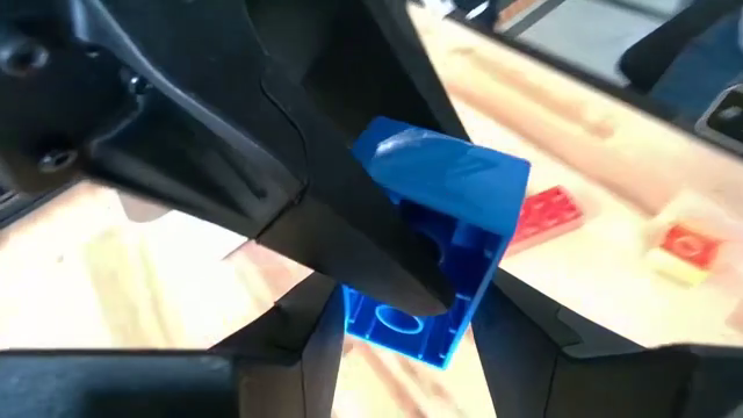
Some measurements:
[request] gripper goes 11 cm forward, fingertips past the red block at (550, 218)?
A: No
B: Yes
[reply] A
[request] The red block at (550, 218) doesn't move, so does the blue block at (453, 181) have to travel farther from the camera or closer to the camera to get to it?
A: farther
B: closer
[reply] A
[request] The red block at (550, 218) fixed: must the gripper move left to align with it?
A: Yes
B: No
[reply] B
